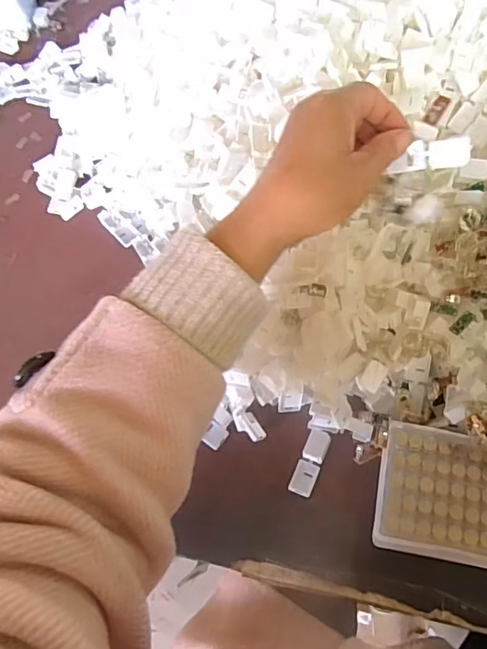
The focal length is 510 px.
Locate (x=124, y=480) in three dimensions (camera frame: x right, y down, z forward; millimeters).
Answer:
(-59, 80, 271)

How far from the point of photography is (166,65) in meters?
0.56

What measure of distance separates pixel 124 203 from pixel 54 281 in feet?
0.38

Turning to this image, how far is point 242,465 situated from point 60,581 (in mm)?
218

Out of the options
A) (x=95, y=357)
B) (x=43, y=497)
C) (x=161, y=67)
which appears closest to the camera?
(x=43, y=497)

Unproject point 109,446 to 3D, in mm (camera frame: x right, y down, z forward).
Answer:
(-66, 62, 268)

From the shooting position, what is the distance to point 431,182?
447mm

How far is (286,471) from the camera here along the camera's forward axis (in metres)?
0.44

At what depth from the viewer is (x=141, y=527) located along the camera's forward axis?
280 millimetres

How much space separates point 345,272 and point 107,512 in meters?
0.25

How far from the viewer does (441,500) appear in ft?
1.24

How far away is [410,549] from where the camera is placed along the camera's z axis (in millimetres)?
371

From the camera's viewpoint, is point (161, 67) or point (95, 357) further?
point (161, 67)

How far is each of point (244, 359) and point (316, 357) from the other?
6.1 centimetres

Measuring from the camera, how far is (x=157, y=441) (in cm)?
27.8

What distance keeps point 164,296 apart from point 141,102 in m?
0.37

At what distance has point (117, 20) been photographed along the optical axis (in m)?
0.70

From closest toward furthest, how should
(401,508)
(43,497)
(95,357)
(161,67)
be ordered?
(43,497) → (95,357) → (401,508) → (161,67)

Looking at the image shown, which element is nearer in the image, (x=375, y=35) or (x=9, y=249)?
(x=375, y=35)

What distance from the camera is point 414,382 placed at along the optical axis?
430 mm

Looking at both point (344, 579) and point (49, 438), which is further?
point (344, 579)

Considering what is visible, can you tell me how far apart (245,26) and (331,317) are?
29.6 centimetres

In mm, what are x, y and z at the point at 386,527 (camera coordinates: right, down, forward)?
(110, 154, 380)
